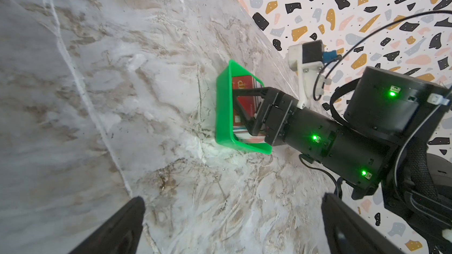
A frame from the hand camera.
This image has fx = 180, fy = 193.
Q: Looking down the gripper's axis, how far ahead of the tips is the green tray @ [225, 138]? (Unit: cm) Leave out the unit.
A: 13.7
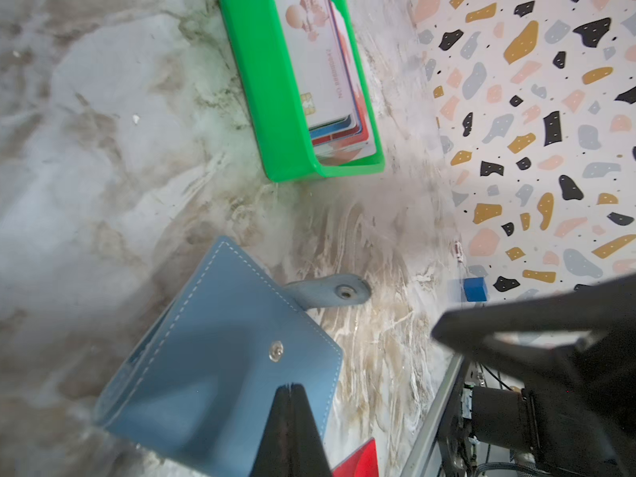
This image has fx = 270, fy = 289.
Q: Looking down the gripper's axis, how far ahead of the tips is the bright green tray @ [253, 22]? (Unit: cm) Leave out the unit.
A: 10.8
